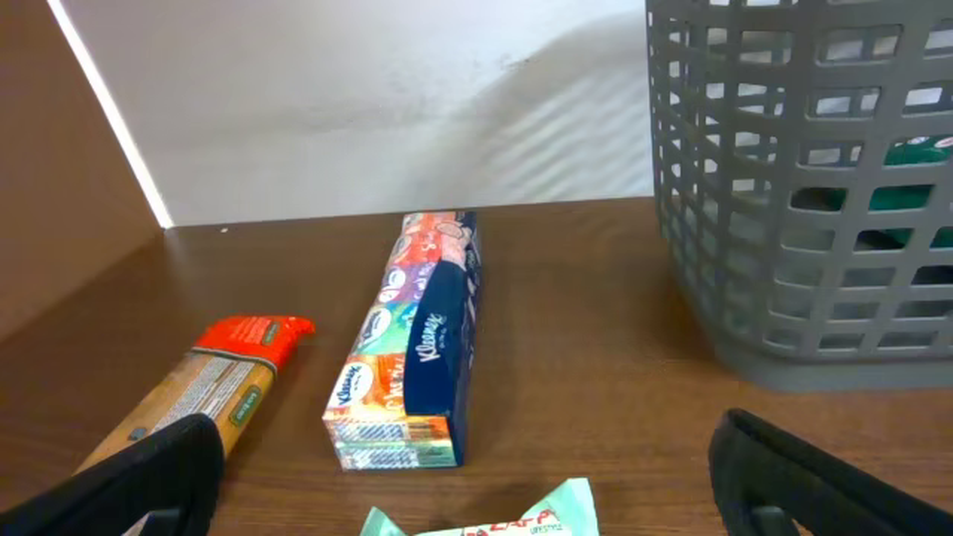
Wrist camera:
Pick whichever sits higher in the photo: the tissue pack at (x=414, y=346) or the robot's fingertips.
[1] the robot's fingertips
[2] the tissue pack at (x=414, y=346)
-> 2
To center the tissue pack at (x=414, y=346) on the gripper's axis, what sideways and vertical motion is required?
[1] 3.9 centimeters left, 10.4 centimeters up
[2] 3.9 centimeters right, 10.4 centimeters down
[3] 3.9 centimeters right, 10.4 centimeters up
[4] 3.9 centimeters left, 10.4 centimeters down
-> 4
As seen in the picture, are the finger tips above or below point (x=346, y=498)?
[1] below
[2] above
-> 2
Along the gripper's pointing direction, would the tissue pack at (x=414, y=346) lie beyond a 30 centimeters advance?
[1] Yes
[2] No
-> 2
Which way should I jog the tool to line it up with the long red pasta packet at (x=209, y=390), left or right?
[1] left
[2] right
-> 1
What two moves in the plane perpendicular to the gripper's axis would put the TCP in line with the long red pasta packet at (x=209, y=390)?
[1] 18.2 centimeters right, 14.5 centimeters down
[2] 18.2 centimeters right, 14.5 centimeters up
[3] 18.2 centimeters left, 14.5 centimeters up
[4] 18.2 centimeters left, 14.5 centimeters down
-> 4
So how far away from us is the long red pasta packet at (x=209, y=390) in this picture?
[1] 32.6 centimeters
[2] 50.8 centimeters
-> 1
